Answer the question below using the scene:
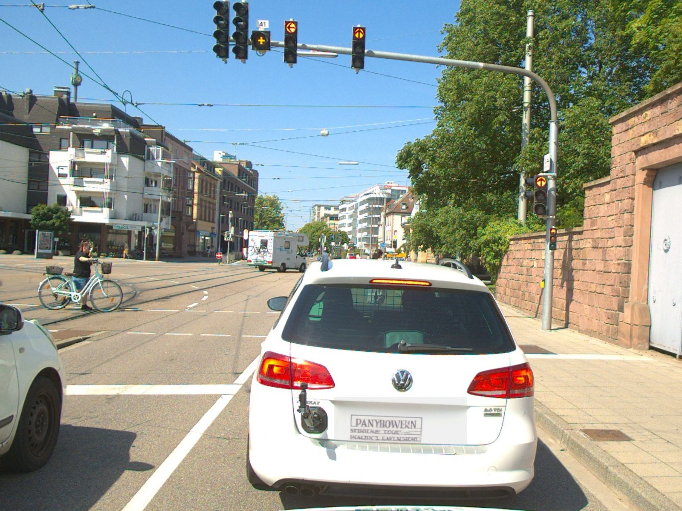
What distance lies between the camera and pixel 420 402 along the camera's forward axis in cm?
352

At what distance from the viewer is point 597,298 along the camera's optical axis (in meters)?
13.2

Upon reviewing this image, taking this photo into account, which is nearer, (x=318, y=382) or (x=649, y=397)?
(x=318, y=382)

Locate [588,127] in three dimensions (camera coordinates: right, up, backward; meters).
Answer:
(7.12, 3.52, -19.46)

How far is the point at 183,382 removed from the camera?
7.85 m

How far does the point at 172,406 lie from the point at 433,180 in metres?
22.1

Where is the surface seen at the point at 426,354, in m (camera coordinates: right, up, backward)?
(0.44, -0.49, -3.55)

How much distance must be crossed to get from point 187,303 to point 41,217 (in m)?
52.0

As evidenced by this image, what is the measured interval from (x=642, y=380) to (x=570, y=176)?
1419cm

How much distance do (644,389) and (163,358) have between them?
613cm

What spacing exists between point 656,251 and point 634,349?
1594 millimetres

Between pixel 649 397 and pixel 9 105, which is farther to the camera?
pixel 9 105

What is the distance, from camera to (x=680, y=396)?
279 inches

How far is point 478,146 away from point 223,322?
12367 mm

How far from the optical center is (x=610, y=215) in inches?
500

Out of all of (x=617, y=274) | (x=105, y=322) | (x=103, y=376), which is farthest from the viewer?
(x=105, y=322)

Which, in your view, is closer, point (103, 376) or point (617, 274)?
point (103, 376)

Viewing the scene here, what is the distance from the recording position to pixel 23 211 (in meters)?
70.4

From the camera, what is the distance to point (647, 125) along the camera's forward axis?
11.1 meters

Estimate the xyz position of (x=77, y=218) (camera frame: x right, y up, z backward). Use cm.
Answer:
(-2597, 353, -6922)

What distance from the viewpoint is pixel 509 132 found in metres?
25.1

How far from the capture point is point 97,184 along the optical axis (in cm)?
6925

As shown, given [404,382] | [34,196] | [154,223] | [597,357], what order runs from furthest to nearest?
[154,223]
[34,196]
[597,357]
[404,382]
